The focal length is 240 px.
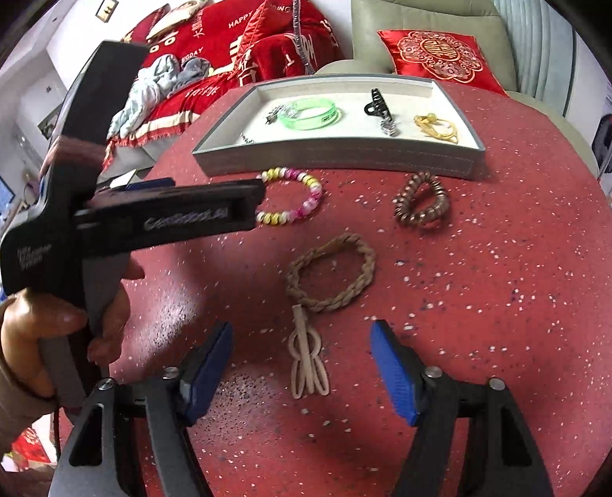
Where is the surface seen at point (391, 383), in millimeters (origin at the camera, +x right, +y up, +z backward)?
(35, -54, -81)

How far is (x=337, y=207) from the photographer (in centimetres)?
18.9

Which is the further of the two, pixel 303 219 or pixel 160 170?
pixel 160 170

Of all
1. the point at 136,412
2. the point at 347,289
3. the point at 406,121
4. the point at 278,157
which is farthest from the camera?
the point at 406,121

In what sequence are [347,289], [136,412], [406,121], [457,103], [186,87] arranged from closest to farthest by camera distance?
[136,412] < [347,289] < [406,121] < [457,103] < [186,87]

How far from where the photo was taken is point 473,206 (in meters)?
0.17

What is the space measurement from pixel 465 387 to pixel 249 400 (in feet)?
0.38

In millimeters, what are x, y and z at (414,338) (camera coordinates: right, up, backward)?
(64, -52, -124)

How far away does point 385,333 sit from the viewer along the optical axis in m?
0.10

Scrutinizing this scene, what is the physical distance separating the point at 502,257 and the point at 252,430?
21.0 cm

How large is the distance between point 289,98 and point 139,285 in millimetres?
347

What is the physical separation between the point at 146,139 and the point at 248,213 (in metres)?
1.32

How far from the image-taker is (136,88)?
2.800 feet

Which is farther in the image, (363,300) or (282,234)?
(282,234)

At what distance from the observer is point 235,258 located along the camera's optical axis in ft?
0.59

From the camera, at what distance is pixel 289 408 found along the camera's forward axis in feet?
0.38

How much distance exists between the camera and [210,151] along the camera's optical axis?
0.715 ft

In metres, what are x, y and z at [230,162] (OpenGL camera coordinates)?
(-0.077, 0.089, -0.228)

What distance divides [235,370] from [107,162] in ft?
5.82

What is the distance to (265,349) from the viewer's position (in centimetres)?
13.7

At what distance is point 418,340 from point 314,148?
171 mm

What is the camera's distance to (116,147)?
3.375ft

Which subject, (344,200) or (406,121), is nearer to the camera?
(344,200)
